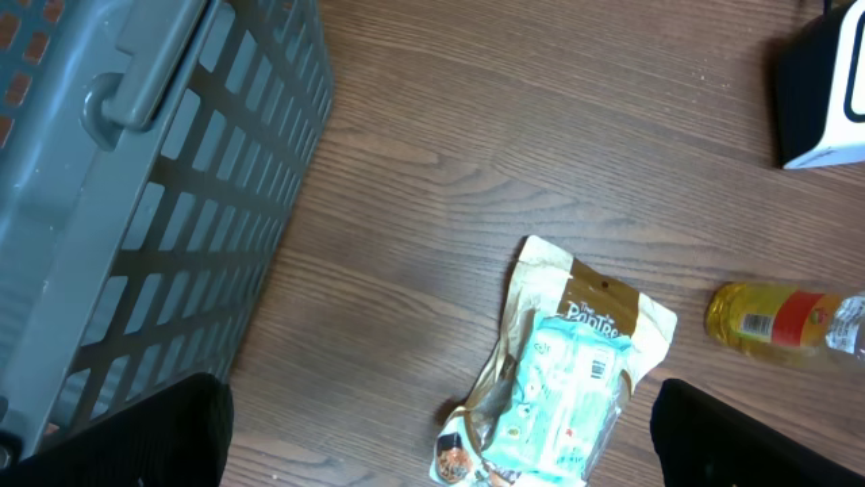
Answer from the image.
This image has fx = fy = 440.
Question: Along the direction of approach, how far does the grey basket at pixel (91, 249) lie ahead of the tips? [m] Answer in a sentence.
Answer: Along the gripper's pointing direction, the grey basket at pixel (91, 249) lies ahead of the fingertips by 0.052 m.

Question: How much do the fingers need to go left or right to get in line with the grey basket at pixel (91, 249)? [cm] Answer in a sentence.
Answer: In the left-right direction, the grey basket at pixel (91, 249) is displaced from the claw by 10.8 cm to the left.

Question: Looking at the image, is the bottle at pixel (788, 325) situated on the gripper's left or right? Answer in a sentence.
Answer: Horizontally, the bottle at pixel (788, 325) is offset from the gripper to the right.

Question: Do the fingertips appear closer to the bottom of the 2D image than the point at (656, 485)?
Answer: No.

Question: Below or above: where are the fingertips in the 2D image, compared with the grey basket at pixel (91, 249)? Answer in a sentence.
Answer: The fingertips appear below the grey basket at pixel (91, 249) in the 2D image.

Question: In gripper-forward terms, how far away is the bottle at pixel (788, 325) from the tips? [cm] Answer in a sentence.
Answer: Looking down the gripper's axis, the fingertips are behind the bottle at pixel (788, 325) by 18.7 cm.

